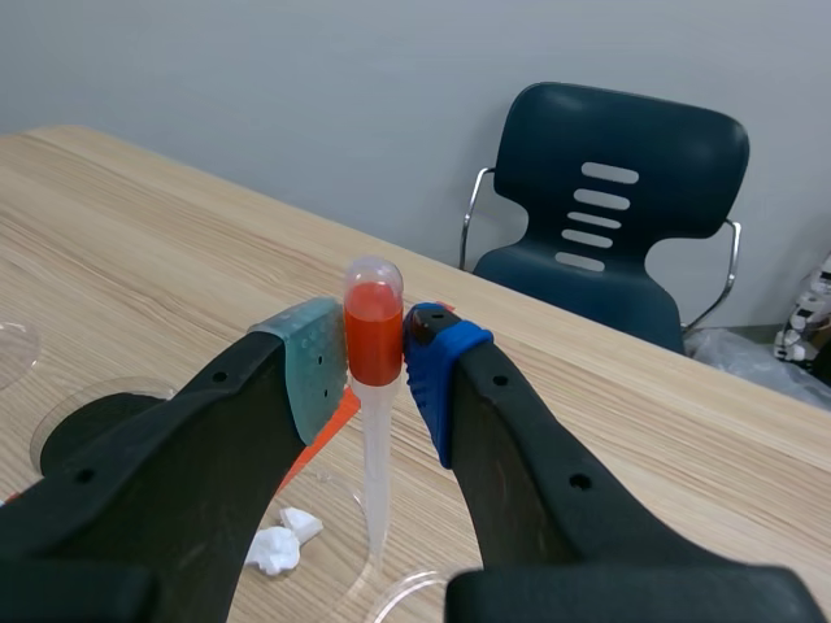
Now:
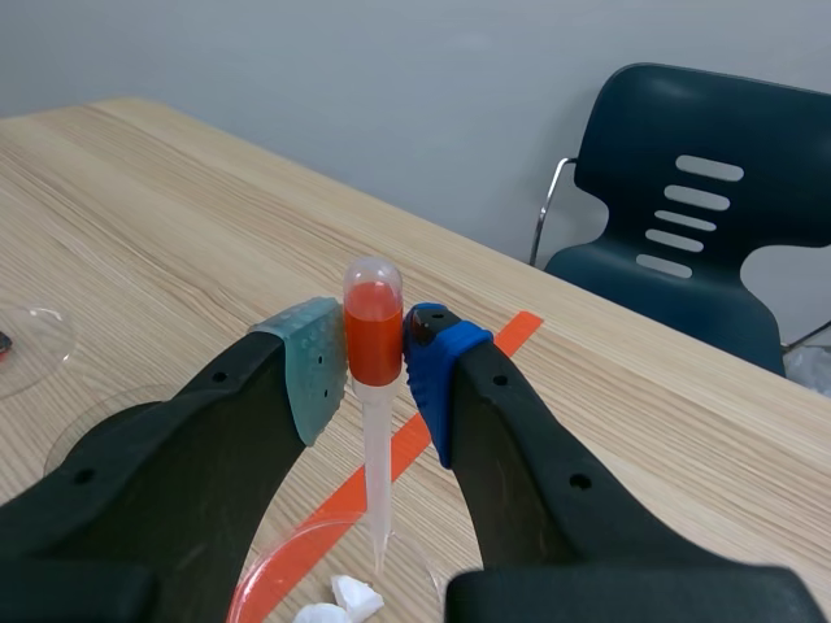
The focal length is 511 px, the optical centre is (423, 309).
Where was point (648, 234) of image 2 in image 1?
[564, 233]
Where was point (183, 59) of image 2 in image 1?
[115, 84]
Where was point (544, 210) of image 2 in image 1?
[468, 216]
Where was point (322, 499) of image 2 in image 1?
hidden
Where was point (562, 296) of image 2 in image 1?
[471, 287]
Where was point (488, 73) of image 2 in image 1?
[410, 93]
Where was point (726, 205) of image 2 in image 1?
[627, 205]
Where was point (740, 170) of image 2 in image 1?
[636, 174]
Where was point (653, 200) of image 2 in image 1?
[565, 203]
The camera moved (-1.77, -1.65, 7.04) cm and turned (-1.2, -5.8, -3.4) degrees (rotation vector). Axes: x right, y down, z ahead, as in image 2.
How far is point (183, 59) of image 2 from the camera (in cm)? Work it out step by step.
Match in image 1: (115, 84)
Lens distortion: small
Without the rotation = (115, 84) rotated by (1.2, 5.8, 3.4) degrees = (192, 68)
Shift in x = 192 - 183 = 9 px, too small to triangulate
Depth by eye ≈ 92.9 cm
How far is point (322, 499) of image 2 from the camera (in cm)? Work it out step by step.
Match in image 1: hidden, so can't triangulate
Depth by eye ≈ 26.7 cm
